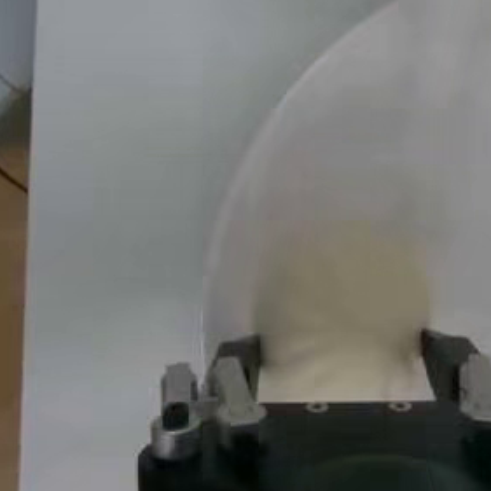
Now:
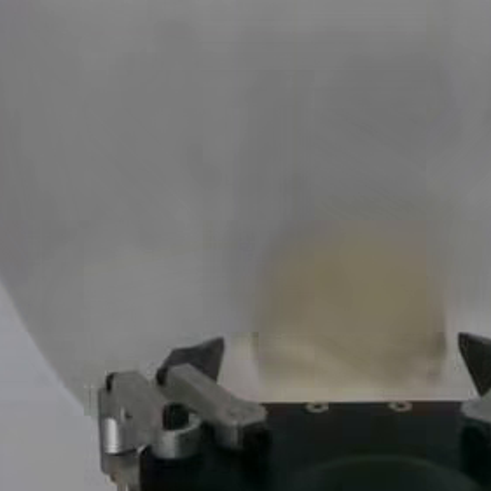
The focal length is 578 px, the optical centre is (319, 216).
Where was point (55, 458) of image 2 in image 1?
out of view
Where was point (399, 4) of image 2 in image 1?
out of view
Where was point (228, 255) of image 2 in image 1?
hidden
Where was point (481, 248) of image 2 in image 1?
out of view
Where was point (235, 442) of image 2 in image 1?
on the gripper
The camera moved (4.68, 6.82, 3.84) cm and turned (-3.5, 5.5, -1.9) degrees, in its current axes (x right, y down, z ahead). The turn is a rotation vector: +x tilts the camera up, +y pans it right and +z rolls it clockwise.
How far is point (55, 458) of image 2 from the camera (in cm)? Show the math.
Match in image 1: out of view, so can't triangulate
Depth by eye ≈ 22.6 cm
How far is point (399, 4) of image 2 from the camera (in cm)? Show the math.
Match in image 1: out of view, so can't triangulate
Depth by eye ≈ 23.2 cm
